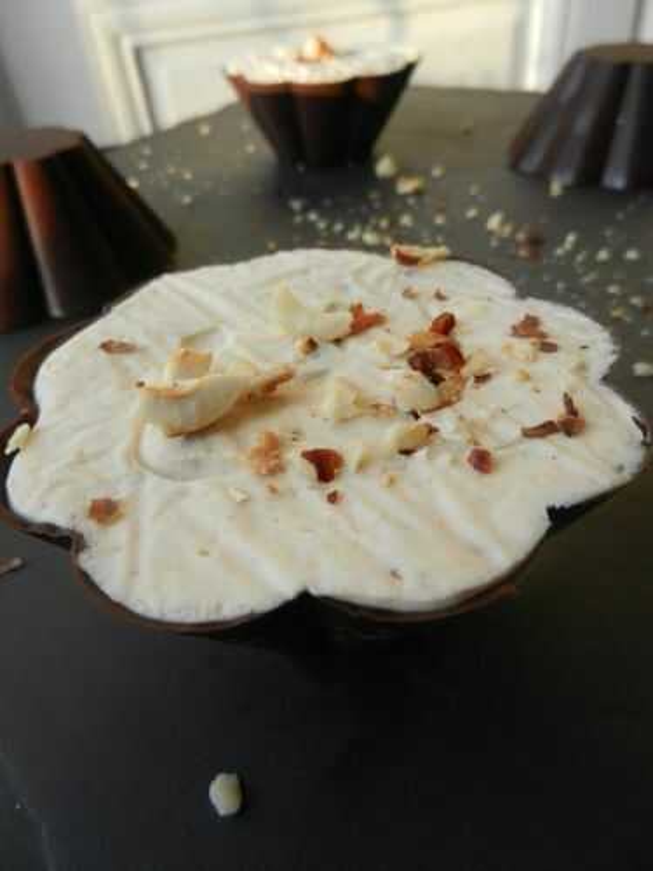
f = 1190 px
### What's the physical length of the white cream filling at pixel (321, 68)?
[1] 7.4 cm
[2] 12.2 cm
[1]

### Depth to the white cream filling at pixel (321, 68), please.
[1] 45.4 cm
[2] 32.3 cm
[1]

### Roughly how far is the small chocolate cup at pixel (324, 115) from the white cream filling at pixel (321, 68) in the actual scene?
1.7 cm

